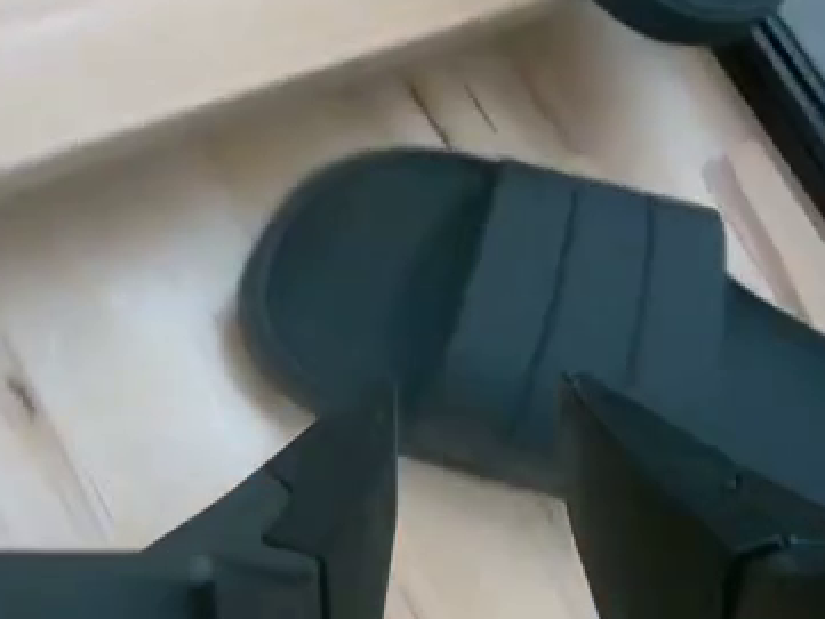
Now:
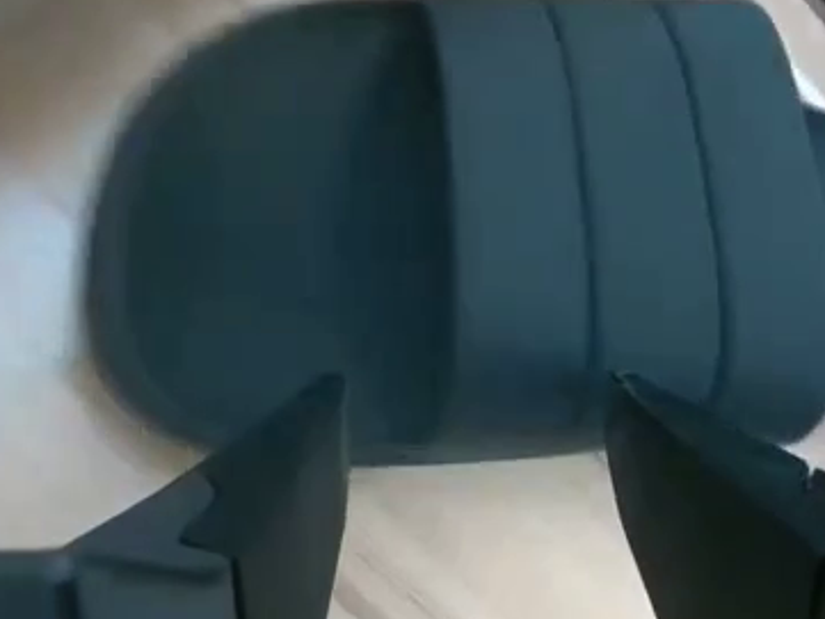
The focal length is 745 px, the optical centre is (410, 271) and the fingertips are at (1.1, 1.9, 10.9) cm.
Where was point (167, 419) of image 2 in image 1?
[274, 364]
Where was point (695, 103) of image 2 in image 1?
[650, 263]
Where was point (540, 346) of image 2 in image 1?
[495, 377]
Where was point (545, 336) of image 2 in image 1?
[500, 373]
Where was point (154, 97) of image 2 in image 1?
[317, 179]
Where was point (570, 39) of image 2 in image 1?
[580, 208]
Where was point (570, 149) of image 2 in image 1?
[555, 265]
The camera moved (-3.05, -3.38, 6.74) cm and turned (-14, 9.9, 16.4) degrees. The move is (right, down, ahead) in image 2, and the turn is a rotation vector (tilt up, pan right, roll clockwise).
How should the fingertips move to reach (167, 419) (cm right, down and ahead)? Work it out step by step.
Same point in image 1: (274, 364)
Lens distortion: small
With the camera's turn undone = (274, 364) rotated by (14, -9.9, -16.4) degrees = (145, 238)
Disparity in y = 238 − 419 = -181 px
Pixels from centre = 238 − 271 = -33 px
Depth = (focal length × move down − pixels from centre × move ahead) ÷ disparity = (745 × (-3.38) − (-33) × 6.74) ÷ (-181) = (-2518.1 − (-222.42)) ÷ (-181) = -2295.68 ÷ (-181) = 12.7 cm
Right of the camera = (x − centre x) × depth ÷ focal length = (167 − 410) × 12.7 ÷ 745 = -4.1 cm
Down from the camera = (y − centre y) × depth ÷ focal length = (419 − 271) × 12.7 ÷ 745 = 2.5 cm
Offset = (right, down, depth) − fingertips = (-4.1, 2.5, 12.7) − (1.1, 1.9, 10.9) = (-5.2, 0.6, 1.8) cm
Would closing now pinch that exact spot? no
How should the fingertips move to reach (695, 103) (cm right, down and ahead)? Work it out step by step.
Same point in image 1: (650, 263)
Lens distortion: small
With the camera's turn undone = (650, 263) rotated by (14, -9.9, -16.4) degrees = (484, 32)
Disparity in x = 484 − 695 = -211 px
Pixels from centre = 484 − 410 = 74 px
Depth = (focal length × move right − pixels from centre × move ahead) ÷ disparity = (745 × (-3.05) − 74 × 6.74) ÷ (-211) = (-2272.25 − 498.76) ÷ (-211) = -2771.01 ÷ (-211) = 13.1 cm
Right of the camera = (x − centre x) × depth ÷ focal length = (695 − 410) × 13.1 ÷ 745 = 5.0 cm
Down from the camera = (y − centre y) × depth ÷ focal length = (103 − 271) × 13.1 ÷ 745 = -3.0 cm
Offset = (right, down, depth) − fingertips = (5.0, -3.0, 13.1) − (1.1, 1.9, 10.9) = (3.9, -4.9, 2.2) cm
Would closing now pinch that exact spot? no
